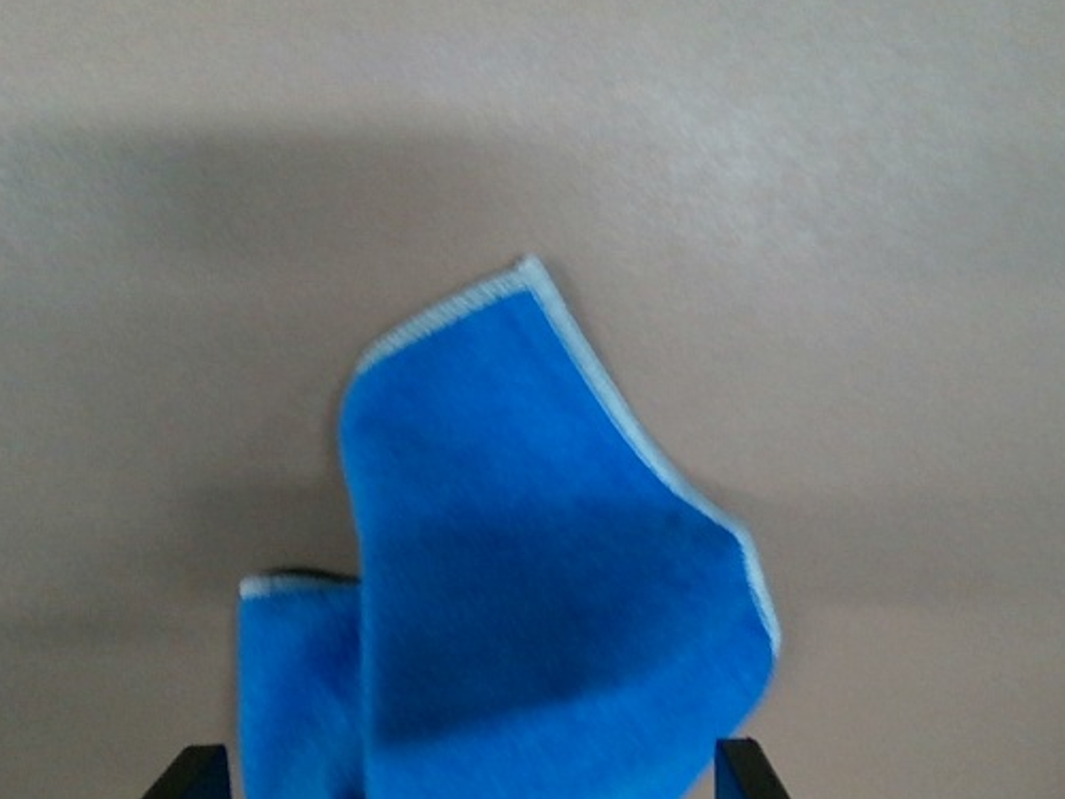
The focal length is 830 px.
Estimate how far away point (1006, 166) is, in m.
0.21
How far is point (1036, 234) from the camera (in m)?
0.21
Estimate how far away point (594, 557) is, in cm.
22.2
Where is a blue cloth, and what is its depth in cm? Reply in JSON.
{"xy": [475, 721], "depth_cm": 20.5}
